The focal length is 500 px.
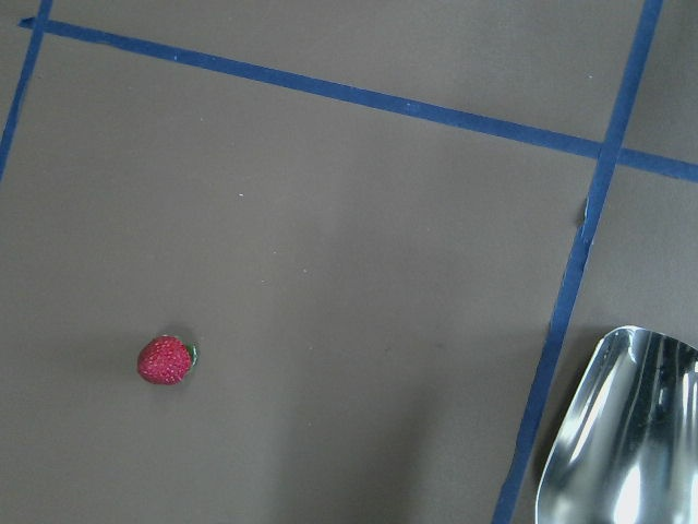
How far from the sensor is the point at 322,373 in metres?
0.32

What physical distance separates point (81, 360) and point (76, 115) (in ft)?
0.57

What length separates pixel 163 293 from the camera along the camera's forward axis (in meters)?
0.34

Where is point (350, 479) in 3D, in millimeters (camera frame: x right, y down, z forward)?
(0, 137, 314)

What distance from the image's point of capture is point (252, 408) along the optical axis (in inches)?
12.89

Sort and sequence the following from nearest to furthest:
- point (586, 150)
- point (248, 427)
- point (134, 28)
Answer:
point (586, 150) < point (248, 427) < point (134, 28)

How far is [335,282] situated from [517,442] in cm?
14.5

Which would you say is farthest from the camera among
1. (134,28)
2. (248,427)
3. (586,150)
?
(134,28)

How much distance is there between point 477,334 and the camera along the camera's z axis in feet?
1.00

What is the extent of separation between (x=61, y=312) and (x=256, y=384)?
0.15 m

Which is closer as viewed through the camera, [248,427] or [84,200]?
[248,427]

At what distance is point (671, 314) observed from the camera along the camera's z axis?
0.29 metres

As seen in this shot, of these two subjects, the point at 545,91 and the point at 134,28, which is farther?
the point at 134,28

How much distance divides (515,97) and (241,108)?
175 mm

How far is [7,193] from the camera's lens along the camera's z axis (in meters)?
0.36

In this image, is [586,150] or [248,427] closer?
[586,150]

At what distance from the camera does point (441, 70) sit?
315 mm

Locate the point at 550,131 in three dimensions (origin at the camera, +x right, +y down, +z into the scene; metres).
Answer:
(0.120, -0.077, 0.302)

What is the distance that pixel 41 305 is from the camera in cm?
35.7

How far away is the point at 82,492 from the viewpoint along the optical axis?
1.132 feet

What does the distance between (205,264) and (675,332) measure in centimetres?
28.9

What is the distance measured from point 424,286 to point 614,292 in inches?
4.29

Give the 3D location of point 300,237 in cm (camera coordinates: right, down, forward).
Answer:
(-3.2, -1.5, 32.6)
